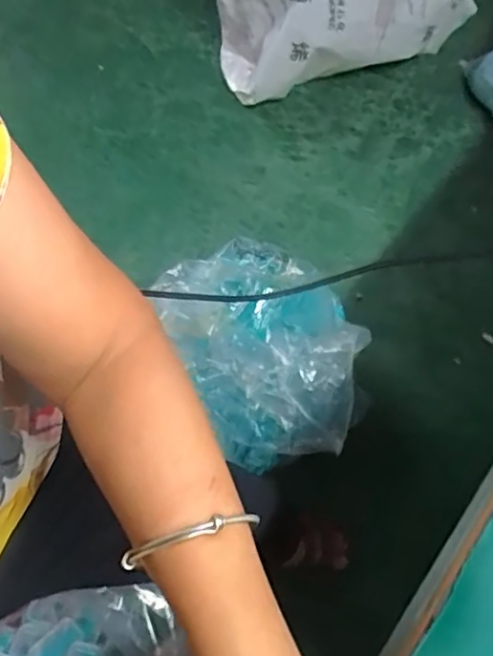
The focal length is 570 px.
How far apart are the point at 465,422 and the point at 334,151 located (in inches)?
26.09

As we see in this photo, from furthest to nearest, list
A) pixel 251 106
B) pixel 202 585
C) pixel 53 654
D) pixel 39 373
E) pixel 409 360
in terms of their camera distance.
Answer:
pixel 251 106
pixel 409 360
pixel 53 654
pixel 39 373
pixel 202 585

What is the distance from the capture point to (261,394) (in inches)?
30.28

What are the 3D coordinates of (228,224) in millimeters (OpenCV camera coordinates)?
(-37, -218, 1188)

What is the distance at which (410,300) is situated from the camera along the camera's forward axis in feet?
3.923

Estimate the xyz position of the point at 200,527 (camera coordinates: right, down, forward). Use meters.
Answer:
(-0.022, 0.092, 0.268)

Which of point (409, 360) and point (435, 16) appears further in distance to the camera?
point (435, 16)

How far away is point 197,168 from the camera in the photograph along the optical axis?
122.7 centimetres

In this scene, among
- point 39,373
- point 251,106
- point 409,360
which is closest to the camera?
point 39,373

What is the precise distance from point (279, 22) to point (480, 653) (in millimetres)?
1194

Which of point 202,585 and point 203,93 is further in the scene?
point 203,93

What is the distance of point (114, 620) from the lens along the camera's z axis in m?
0.587

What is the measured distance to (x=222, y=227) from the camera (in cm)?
118.7

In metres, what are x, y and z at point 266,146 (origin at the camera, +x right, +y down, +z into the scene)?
(0.045, -0.418, 1.290)

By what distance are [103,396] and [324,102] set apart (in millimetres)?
1224

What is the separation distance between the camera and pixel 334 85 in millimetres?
1319

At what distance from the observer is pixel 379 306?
1.204m

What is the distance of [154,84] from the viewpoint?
1303 mm

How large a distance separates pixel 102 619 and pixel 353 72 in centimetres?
121.6

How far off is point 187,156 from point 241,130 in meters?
0.157

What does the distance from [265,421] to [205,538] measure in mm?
544

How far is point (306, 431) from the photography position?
2.512 ft

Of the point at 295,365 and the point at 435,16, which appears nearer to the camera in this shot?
the point at 295,365
